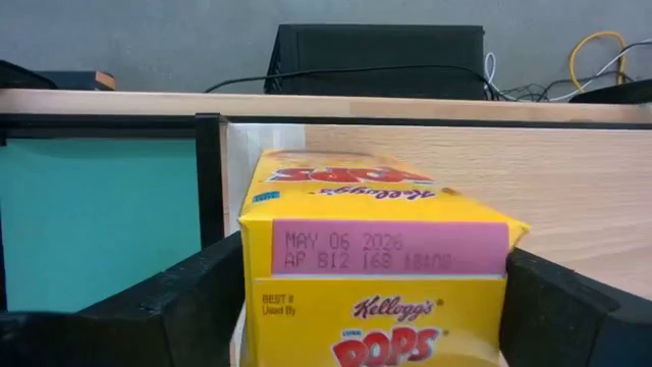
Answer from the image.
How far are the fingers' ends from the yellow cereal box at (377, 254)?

About 3.0 centimetres.

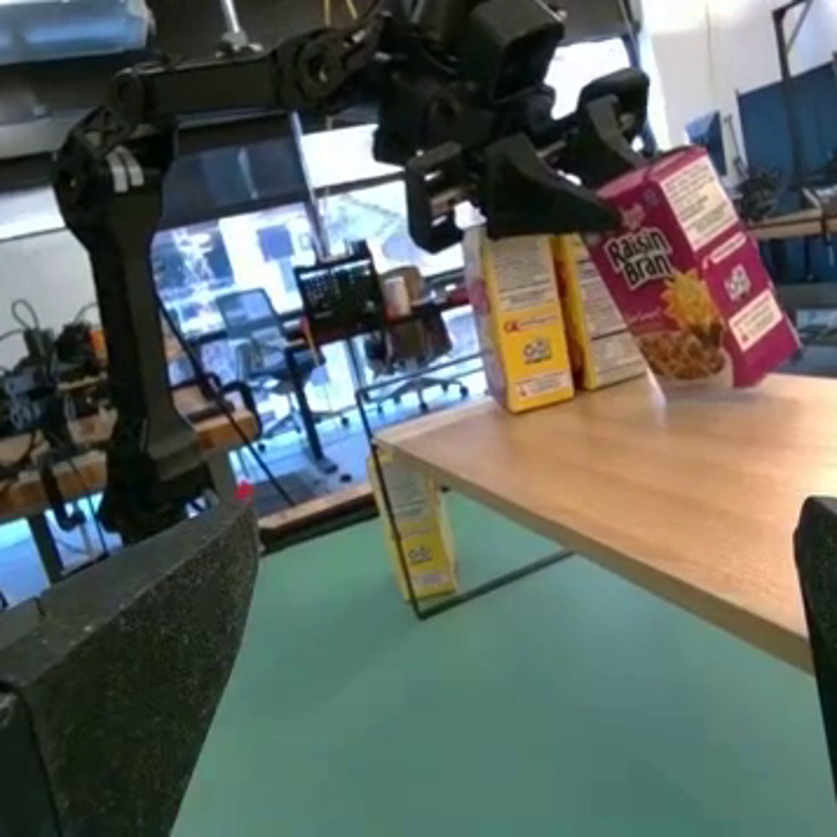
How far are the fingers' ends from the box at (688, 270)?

About 30.8 centimetres.

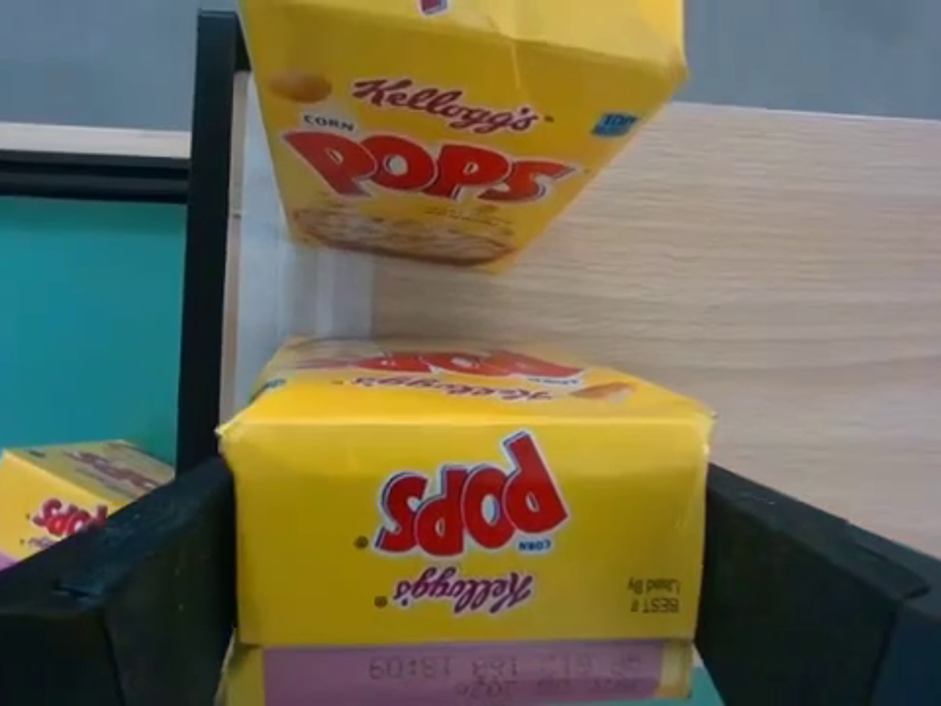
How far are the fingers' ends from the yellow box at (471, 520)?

About 2.7 centimetres.

